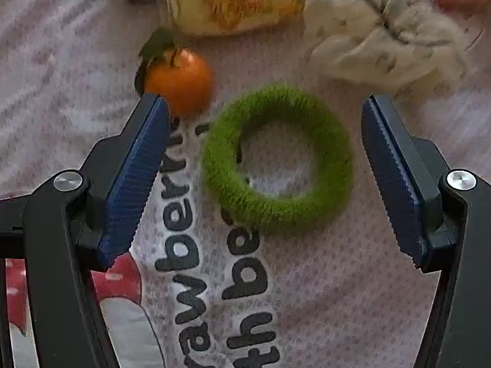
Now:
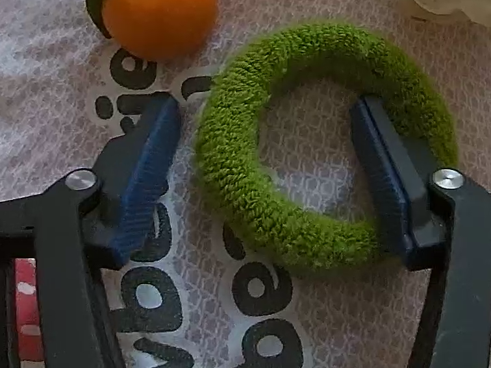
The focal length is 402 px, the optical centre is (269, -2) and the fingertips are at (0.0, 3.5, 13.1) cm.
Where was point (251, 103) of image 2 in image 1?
[230, 137]
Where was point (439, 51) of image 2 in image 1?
[354, 97]
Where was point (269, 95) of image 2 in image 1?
[240, 131]
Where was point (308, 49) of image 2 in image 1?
[262, 104]
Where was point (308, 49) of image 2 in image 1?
[261, 103]
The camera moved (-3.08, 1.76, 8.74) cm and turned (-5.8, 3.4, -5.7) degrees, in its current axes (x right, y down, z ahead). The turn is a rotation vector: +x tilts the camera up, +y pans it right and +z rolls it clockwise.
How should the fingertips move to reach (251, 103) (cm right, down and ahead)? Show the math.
Match in image 1: (230, 137)
Lens distortion: too large to triangulate
Estimated depth ≈ 10.8 cm
Right of the camera = (x − centre x) × depth / focal length = (251 − 269) × 10.8 / 402 = -0.5 cm
Down from the camera = (y − centre y) × depth / focal length = (103 − (-2)) × 10.8 / 402 = 2.8 cm
From the fingertips = (right, down, depth) − fingertips = (-0.5, 2.8, 10.8) − (0.0, 3.5, 13.1) = (-0.5, -0.7, -2.3) cm
Is that point where the fingertips would close? maybe
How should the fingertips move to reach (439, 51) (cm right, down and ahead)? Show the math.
Match in image 1: (354, 97)
Lens distortion: large, but it has little effect on this depth
Without the rotation = (354, 97) rotated by (5.8, -3.4, 5.7) degrees = (320, 61)
Parallax in x = 320 − 439 = -119 px
Pixels from centre = 320 − 269 = 51 px
Depth = (focal length × move right − pixels from centre × move ahead) / parallax = (402 × (-3.08) − 51 × 8.74) / (-119) = (-1238.16 − 445.74) / (-119) = -1683.9 / (-119) = 14.2 cm
Right of the camera ≈ 6.4 cm
Down from the camera ≈ 2.0 cm
From the fingertips = (right, down, depth) − fingertips = (6.4, 2.0, 14.2) − (0.0, 3.5, 13.1) = (6.4, -1.5, 1.1) cm
Is that point where the fingertips would close? no
